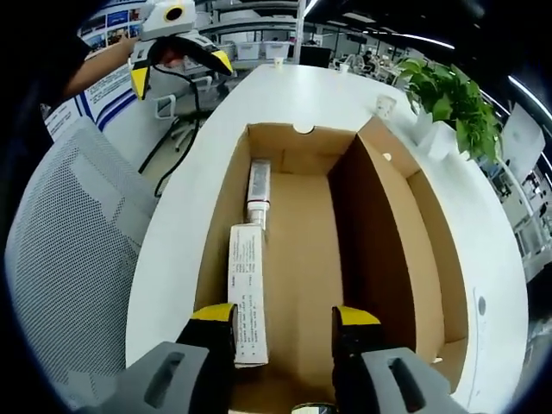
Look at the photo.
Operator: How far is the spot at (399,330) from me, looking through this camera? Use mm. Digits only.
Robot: 106
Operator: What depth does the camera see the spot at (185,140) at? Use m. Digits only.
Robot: 1.604
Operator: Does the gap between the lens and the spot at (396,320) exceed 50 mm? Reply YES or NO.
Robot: YES
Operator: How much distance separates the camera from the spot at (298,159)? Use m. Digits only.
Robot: 0.262
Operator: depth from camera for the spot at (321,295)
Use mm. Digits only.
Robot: 189
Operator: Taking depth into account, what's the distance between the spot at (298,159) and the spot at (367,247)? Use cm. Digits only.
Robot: 16.1
